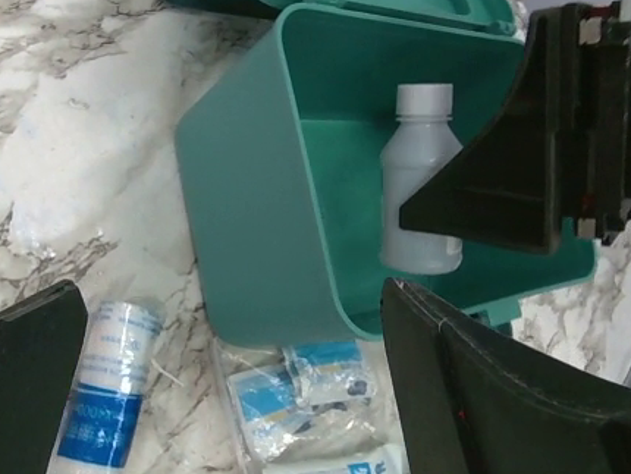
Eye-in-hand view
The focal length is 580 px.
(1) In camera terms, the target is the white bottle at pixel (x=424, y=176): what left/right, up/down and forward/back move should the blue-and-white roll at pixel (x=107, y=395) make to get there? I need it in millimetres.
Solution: right: 154, up: 103, forward: 27
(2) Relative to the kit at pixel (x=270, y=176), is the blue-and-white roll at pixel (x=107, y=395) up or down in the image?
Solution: down
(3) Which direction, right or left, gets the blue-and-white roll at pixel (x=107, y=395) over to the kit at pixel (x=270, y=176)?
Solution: right
